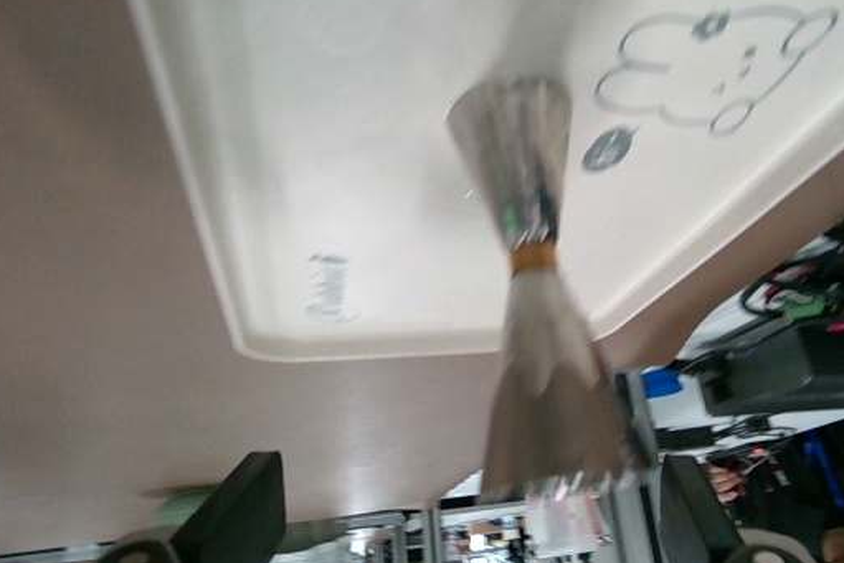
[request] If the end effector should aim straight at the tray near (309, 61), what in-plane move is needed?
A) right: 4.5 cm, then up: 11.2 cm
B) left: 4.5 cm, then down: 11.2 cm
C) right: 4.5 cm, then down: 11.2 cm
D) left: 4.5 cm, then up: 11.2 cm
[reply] D
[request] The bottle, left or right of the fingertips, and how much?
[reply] Right: 1.6 cm
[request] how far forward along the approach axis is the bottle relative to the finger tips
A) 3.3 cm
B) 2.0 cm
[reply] B
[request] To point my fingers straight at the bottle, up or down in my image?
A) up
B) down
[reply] A
